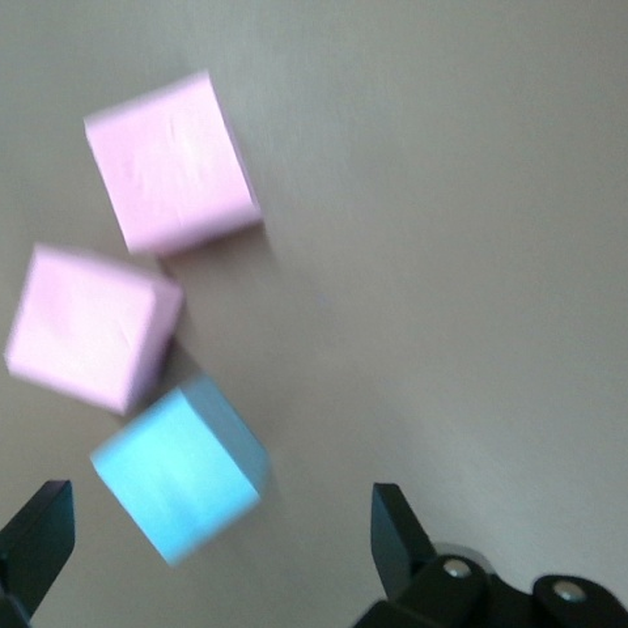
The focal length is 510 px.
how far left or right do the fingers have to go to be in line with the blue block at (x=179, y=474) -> It comes to 2.6 centimetres to the left.
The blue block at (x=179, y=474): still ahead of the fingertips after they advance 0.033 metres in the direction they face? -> yes
